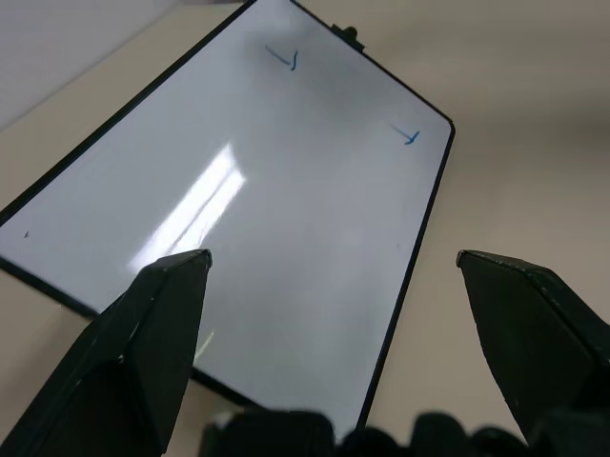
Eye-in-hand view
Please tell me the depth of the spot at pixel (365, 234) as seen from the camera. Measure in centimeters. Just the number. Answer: 23.6
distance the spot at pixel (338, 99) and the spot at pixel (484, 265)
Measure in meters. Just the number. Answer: 0.208
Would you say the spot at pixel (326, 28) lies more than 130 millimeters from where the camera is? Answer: Yep
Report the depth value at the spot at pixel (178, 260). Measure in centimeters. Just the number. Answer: 8.6
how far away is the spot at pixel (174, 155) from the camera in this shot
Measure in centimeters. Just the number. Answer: 19.4
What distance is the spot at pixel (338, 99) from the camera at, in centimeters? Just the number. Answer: 27.1
